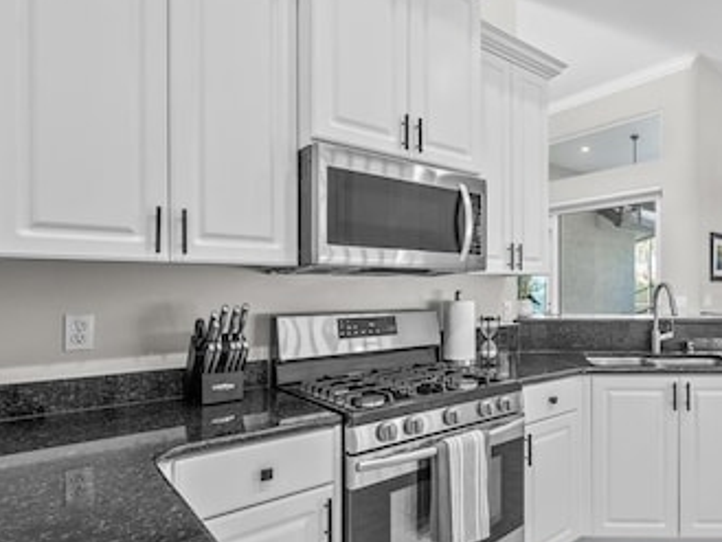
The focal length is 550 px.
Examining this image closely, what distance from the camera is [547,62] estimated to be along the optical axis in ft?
9.16

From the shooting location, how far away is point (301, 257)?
1988mm

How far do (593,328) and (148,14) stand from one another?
2.45 meters

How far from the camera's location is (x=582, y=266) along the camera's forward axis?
5862mm

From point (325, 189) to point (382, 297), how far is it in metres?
0.73

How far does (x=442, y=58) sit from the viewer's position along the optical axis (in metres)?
2.26

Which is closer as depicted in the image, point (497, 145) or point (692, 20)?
point (497, 145)

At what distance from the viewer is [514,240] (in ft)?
8.79

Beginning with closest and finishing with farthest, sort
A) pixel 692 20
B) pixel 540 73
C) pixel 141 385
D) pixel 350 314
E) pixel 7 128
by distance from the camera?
pixel 7 128 < pixel 141 385 < pixel 350 314 < pixel 540 73 < pixel 692 20

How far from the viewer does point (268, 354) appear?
7.25 feet

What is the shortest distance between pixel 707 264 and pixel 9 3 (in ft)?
16.0

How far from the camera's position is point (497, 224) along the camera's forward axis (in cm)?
260

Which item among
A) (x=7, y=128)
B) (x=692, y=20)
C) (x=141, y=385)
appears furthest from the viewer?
(x=692, y=20)

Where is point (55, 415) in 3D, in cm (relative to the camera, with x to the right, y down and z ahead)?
(-84, 43, 184)

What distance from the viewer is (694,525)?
2.25 meters

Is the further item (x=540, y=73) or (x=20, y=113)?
(x=540, y=73)

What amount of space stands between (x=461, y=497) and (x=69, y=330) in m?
1.31

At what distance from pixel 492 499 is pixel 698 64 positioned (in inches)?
173

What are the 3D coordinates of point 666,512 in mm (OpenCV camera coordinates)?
(1424, 1133, 2289)

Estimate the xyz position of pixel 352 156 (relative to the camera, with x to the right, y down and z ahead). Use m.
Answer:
(0.00, -0.39, 2.01)

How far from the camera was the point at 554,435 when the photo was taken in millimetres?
2249

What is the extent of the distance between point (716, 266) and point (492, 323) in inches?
122
